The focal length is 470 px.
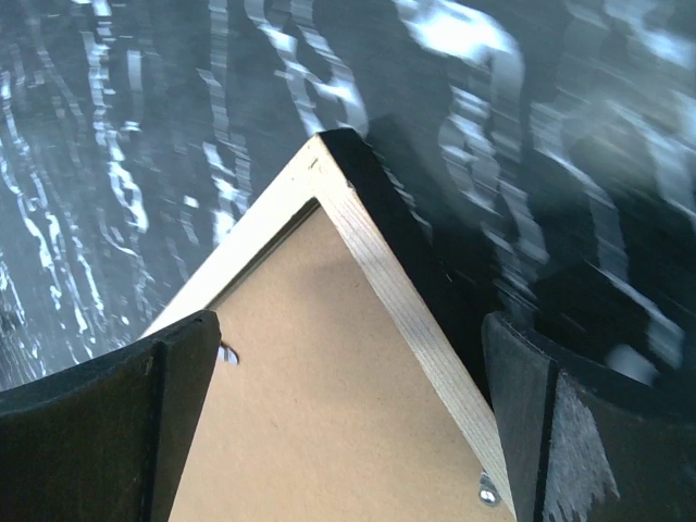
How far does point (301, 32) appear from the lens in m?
0.168

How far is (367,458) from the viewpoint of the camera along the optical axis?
0.197 metres

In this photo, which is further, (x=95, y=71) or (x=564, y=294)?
(x=95, y=71)

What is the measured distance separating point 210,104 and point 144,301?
0.485ft

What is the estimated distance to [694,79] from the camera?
3.99 inches

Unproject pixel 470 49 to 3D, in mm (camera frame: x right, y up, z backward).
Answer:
(35, 60, -132)

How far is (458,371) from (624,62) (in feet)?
0.305

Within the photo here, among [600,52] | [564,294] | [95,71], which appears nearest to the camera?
[600,52]

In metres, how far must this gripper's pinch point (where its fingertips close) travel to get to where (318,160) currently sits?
0.052

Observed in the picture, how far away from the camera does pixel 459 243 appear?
15.0 cm

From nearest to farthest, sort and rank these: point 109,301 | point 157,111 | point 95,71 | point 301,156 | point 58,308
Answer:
point 301,156, point 157,111, point 95,71, point 109,301, point 58,308

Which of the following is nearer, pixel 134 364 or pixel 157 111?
pixel 134 364

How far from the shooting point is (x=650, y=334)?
0.120 metres

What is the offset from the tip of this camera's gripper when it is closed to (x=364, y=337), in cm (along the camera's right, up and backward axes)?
(0.7, -1.0, -3.0)

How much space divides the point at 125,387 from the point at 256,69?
0.136m

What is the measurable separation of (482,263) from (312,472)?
141 millimetres

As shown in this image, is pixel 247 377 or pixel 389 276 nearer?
pixel 389 276

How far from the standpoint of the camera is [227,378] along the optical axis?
0.251m

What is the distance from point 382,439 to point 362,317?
0.053 m

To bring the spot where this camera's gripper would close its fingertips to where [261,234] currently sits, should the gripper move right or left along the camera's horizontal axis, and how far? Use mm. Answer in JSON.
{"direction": "left", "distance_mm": 32}

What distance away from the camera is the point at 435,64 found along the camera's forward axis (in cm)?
13.9

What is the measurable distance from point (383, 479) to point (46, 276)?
0.347m

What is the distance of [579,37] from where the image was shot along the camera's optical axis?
114 millimetres

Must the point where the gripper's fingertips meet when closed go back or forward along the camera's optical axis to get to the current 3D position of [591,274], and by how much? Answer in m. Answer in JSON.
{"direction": "back", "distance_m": 0.023}

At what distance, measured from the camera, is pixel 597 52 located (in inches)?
4.41

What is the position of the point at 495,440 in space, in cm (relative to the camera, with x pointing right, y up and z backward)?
(4.5, -5.5, -14.1)

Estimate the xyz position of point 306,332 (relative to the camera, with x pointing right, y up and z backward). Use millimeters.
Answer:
(-17, -30, -200)
